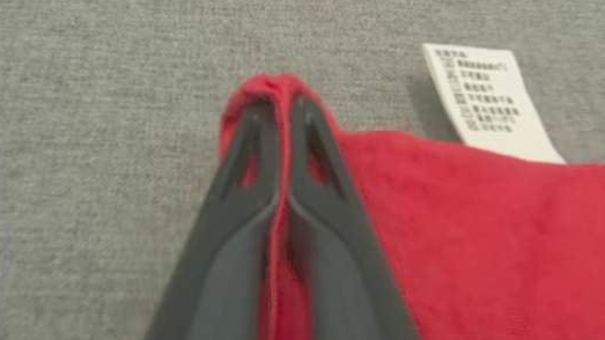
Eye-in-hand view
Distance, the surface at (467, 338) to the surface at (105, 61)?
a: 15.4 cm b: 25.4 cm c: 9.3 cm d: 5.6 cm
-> c
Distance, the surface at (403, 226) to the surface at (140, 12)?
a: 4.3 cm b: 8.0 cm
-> b
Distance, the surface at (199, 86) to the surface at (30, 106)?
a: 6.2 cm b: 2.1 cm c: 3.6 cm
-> c
